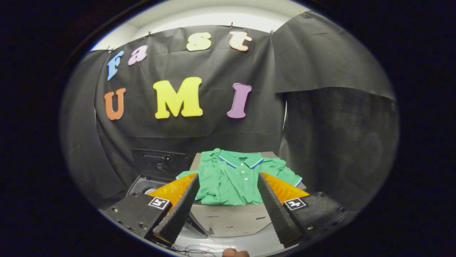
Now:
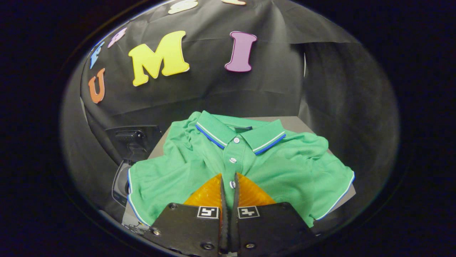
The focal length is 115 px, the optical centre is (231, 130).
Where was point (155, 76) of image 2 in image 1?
[175, 115]
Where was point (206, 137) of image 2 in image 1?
[226, 163]
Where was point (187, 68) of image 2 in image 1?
[201, 113]
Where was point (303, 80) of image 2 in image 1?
[283, 122]
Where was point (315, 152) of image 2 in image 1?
[279, 166]
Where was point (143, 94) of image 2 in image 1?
[162, 126]
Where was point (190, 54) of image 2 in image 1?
[203, 101]
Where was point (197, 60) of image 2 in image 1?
[208, 107]
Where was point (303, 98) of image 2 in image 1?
[283, 136]
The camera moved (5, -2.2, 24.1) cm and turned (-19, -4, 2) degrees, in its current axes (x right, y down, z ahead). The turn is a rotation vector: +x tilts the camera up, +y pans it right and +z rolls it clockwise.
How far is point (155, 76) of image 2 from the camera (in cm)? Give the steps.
Same point in image 1: (175, 115)
Lens distortion: too large to triangulate
Estimated depth ≈ 45.2 cm
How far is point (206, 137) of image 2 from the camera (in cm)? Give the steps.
Same point in image 1: (226, 163)
Lens distortion: too large to triangulate
Estimated depth ≈ 20.4 cm
